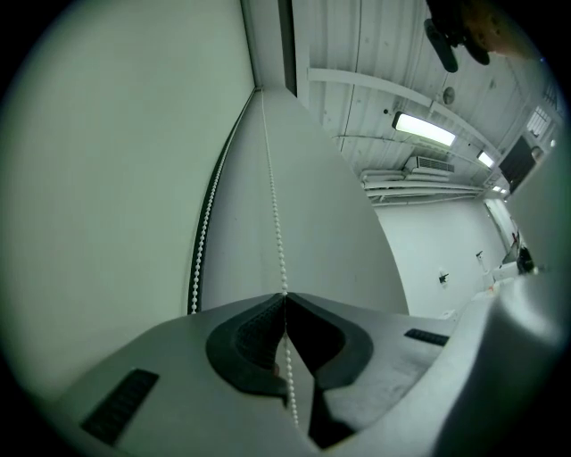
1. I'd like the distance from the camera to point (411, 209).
6.6 ft or so.
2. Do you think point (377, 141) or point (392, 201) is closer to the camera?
Should be point (377, 141).
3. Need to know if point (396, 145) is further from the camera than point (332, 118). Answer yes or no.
Yes.
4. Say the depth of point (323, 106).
About 3.5 ft.
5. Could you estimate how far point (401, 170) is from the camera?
Around 6.1 ft.
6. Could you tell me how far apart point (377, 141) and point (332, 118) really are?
Estimated: 2.5 ft.
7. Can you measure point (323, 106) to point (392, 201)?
Close to 6.5 ft.
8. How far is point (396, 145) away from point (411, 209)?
They're about 4.3 ft apart.
